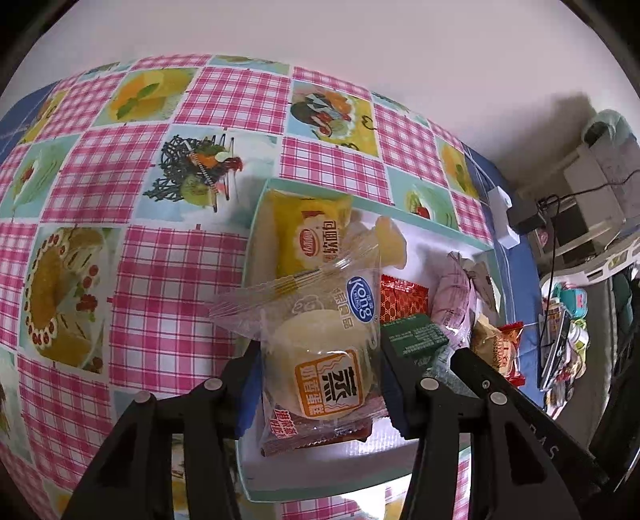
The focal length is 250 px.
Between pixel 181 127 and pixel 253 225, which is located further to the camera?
pixel 181 127

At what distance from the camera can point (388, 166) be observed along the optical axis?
27.2cm

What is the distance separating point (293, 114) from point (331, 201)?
0.503ft

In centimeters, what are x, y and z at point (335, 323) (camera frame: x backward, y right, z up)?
(-9.7, 0.7, -1.9)

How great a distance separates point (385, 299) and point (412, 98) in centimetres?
36.6

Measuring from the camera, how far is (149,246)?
0.154 metres

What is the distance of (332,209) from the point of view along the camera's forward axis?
16.3 centimetres

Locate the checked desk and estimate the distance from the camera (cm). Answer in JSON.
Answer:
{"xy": [160, 280], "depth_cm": 15.1}

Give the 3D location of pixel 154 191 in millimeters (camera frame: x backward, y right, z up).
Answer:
(-165, -139, 70)

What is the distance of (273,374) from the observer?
93 millimetres

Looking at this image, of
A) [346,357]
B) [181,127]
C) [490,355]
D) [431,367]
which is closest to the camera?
[346,357]

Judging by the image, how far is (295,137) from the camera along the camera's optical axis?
0.764 ft

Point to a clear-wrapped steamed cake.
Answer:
(320, 360)

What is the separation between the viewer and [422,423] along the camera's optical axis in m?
0.062

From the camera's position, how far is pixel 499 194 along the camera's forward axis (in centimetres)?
34.8

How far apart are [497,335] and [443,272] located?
8.5 centimetres

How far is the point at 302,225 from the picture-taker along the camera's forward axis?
155 millimetres

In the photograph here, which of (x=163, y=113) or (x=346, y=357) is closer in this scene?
(x=346, y=357)

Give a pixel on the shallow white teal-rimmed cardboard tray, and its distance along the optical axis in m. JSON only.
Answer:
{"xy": [440, 236], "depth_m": 0.247}

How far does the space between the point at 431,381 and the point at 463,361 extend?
3.00 inches
